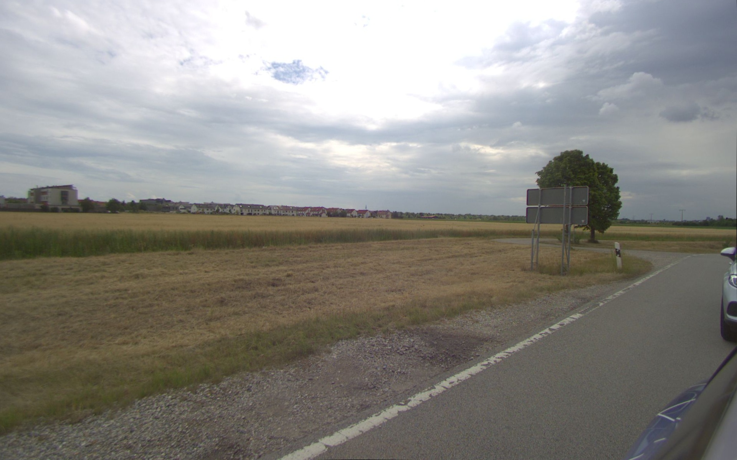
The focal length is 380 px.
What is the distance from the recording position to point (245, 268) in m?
11.9

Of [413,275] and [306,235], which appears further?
[306,235]

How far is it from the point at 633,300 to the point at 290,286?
719 cm

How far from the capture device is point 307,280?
9.95 m

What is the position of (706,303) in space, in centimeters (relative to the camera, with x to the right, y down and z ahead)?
(669, 147, 744)

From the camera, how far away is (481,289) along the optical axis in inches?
345

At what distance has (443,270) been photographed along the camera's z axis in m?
13.2

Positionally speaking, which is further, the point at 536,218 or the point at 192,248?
the point at 192,248

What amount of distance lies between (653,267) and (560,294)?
8.27 metres

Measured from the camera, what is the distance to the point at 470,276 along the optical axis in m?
11.3

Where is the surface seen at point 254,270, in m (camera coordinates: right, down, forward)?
(-3.25, 1.28, 11.34)

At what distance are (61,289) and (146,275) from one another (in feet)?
6.78

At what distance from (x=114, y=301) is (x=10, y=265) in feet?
20.5

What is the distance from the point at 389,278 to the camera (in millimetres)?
10695

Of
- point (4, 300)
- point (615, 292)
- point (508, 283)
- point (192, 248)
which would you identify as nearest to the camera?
point (4, 300)

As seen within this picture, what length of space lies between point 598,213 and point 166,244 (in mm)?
38452

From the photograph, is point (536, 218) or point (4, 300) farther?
point (536, 218)

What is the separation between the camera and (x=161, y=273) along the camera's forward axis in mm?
10535

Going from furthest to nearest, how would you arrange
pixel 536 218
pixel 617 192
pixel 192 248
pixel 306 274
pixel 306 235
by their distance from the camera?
pixel 617 192
pixel 306 235
pixel 192 248
pixel 536 218
pixel 306 274

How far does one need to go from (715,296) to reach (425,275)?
21.9 ft

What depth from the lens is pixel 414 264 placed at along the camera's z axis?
14.2 m

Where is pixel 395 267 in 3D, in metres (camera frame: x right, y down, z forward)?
(1.10, 1.39, 13.06)

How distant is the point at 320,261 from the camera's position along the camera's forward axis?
14.4m
